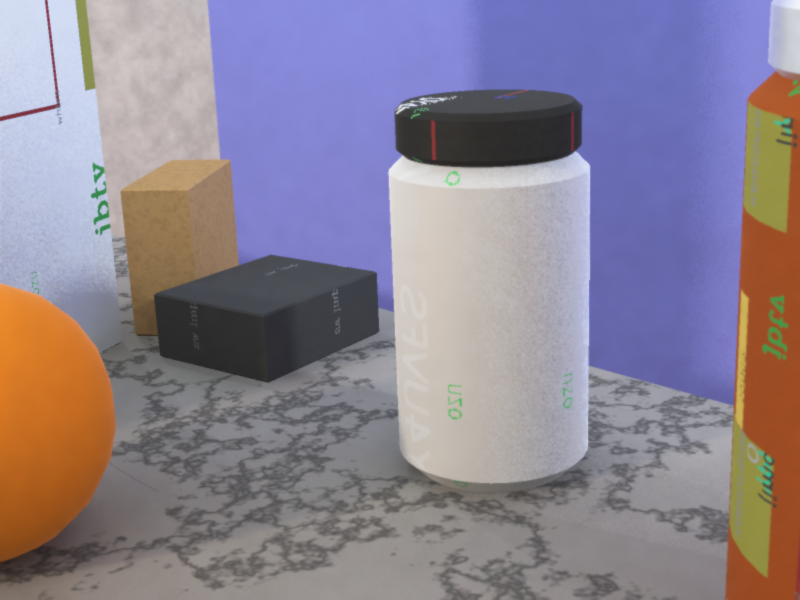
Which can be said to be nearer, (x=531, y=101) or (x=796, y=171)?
(x=796, y=171)

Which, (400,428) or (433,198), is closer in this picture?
(433,198)

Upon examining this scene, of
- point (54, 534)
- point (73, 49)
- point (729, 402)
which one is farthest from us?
point (729, 402)

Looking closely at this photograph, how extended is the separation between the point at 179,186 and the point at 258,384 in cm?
9.9

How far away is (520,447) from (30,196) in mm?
217

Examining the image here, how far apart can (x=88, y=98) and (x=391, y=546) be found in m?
0.242

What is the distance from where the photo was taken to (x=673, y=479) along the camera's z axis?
1.232ft

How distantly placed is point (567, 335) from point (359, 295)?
16.2 cm

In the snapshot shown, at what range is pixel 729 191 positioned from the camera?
0.598 meters

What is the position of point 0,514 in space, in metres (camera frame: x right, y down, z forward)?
(-0.101, 0.054, 0.310)

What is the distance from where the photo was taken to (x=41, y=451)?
31.2 cm

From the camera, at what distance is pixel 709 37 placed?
1.924 ft

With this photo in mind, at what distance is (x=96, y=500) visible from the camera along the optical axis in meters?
0.377

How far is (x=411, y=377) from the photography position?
36.9 centimetres

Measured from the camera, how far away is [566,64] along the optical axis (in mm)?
652

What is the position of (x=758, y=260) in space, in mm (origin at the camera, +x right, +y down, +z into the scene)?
(67, -7, 228)

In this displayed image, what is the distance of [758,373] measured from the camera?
0.762 ft
